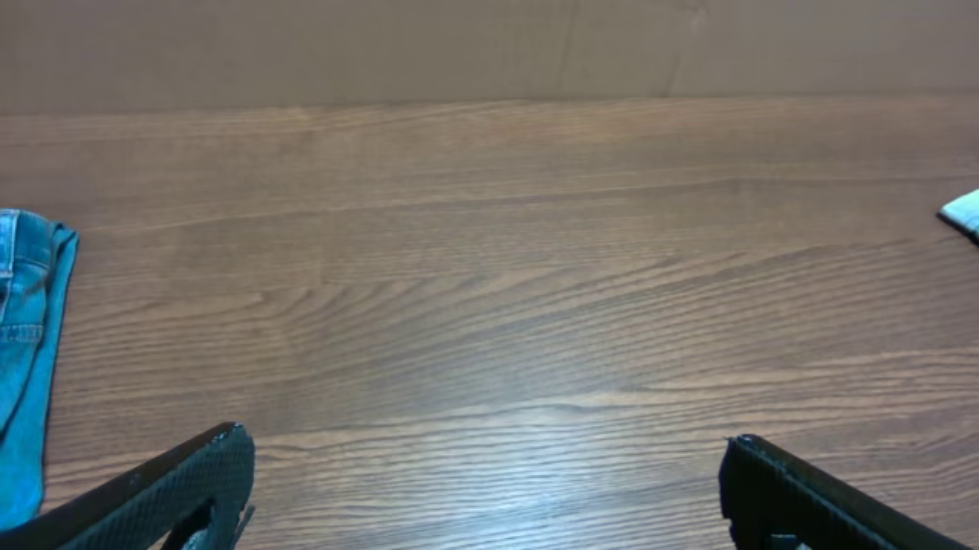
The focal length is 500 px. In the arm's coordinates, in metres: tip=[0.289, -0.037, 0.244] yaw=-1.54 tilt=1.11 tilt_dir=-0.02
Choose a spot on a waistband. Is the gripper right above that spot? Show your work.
Waistband: at (25, 228)
Going straight down, the gripper lands: below the picture
Offset right in the picture ≈ -0.315 m
Offset up in the picture ≈ 0.208 m
Picture right, in the arm's axes = (cos(yaw), sin(yaw)) = (cos(-1.54), sin(-1.54)) = (0.031, -1.000)
Picture up, in the arm's axes = (-sin(yaw), cos(yaw)) = (1.000, 0.031)
Move = offset right × picture right + offset up × picture up = -0.315 × (0.031, -1.000) + 0.208 × (1.000, 0.031) = (0.198, 0.321) m
Target = tip + move = (0.289, -0.037) + (0.198, 0.321) = (0.487, 0.284) m
Distance to move = √(0.198² + 0.321²) = 0.377 m
Lined up (within 0.02 m)? 0.377 ≥ 0.02, so no
